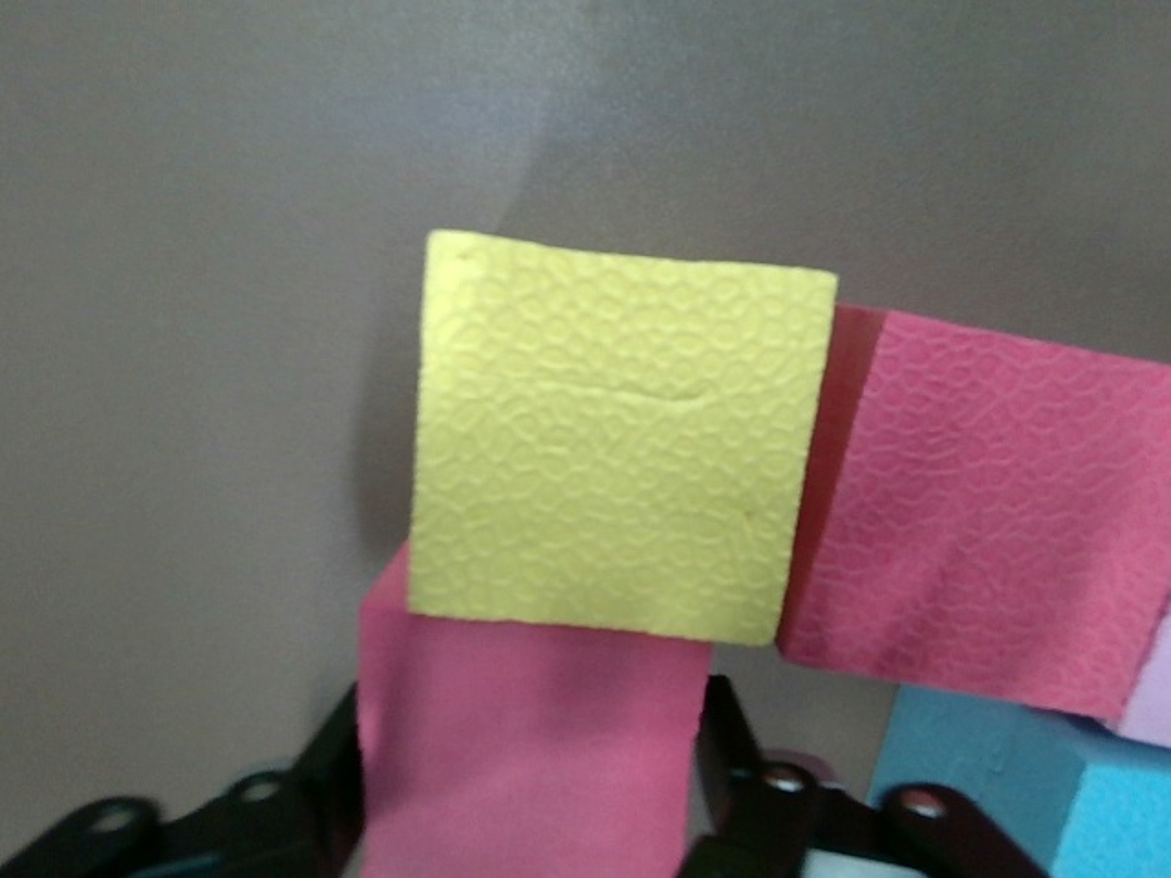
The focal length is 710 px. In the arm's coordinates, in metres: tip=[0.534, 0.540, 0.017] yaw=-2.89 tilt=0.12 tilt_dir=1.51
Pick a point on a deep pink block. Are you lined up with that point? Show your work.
Deep pink block: at (531, 750)
Going straight down, the gripper lands at: (543, 699)
Gap right in the image ≈ 0.002 m
Gap up in the image ≈ 0.015 m (measured in the arm's xy plane; from this camera angle, the point appears below the landing spot)
Image right, in the arm's axes = (cos(yaw), sin(yaw)) = (cos(-2.89), sin(-2.89)) = (-0.969, -0.249)
Image up, in the arm's axes = (-sin(yaw), cos(yaw)) = (0.249, -0.969)
Move = gap right × image right + gap up × image up = 0.002 × (-0.969, -0.249) + 0.015 × (0.249, -0.969) = (0.002, -0.015) m
Goal = tip + move = (0.534, 0.540) + (0.002, -0.015) = (0.536, 0.525) m
Distance to move = √(0.002² + (-0.015)²) = 0.015 m
Lined up (within 0.02 m)? 0.015 < 0.02, so yes
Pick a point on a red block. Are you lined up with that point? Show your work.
Red block: at (968, 531)
Going straight down, the gripper lands at: (543, 699)
Gap right in the image ≈ 0.072 m
Gap up in the image ≈ 0.056 m
Image right, in the arm's axes = (cos(yaw), sin(yaw)) = (cos(-2.89), sin(-2.89)) = (-0.969, -0.249)
Image up, in the arm's axes = (-sin(yaw), cos(yaw)) = (0.249, -0.969)
Move = gap right × image right + gap up × image up = 0.072 × (-0.969, -0.249) + 0.056 × (0.249, -0.969) = (-0.056, -0.072) m
Goal = tip + move = (0.534, 0.540) + (-0.056, -0.072) = (0.478, 0.468) m
Distance to move = √((-0.056)² + (-0.072)²) = 0.091 m
Lined up (within 0.02 m)? 0.091 ≥ 0.02, so no
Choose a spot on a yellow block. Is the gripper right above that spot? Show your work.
Yellow block: at (613, 476)
Going straight down, the gripper lands at: (543, 699)
Gap right in the image ≈ 0.017 m
Gap up in the image ≈ 0.066 m
Image right, in the arm's axes = (cos(yaw), sin(yaw)) = (cos(-2.89), sin(-2.89)) = (-0.969, -0.249)
Image up, in the arm's axes = (-sin(yaw), cos(yaw)) = (0.249, -0.969)
Move = gap right × image right + gap up × image up = 0.017 × (-0.969, -0.249) + 0.066 × (0.249, -0.969) = (0.000, -0.068) m
Goal = tip + move = (0.534, 0.540) + (0.000, -0.068) = (0.534, 0.472) m
Distance to move = √(0.000² + (-0.068)²) = 0.068 m
Lined up (within 0.02 m)? 0.068 ≥ 0.02, so no
